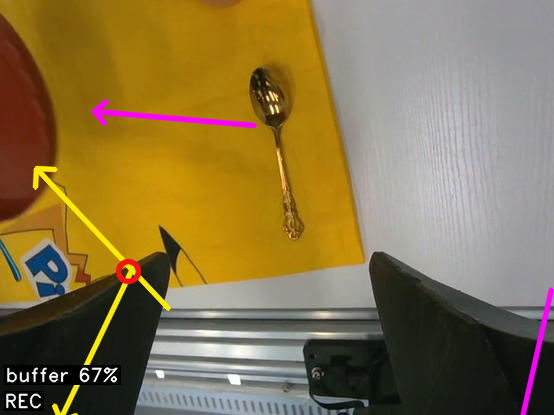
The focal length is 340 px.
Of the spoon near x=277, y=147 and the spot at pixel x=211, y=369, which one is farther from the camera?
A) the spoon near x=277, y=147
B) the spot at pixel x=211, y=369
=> B)
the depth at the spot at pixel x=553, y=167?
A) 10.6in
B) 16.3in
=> A)
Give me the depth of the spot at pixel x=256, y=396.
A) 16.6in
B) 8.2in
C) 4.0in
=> A)
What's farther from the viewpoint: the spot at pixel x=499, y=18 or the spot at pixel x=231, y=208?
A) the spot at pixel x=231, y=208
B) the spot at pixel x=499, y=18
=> A)
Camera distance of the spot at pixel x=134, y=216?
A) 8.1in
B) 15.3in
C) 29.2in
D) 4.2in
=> B)
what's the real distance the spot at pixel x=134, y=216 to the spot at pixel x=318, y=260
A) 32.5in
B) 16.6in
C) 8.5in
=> C)
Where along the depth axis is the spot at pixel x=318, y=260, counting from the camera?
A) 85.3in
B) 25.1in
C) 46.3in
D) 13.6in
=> D)
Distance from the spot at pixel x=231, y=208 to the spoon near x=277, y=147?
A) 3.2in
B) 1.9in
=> A)
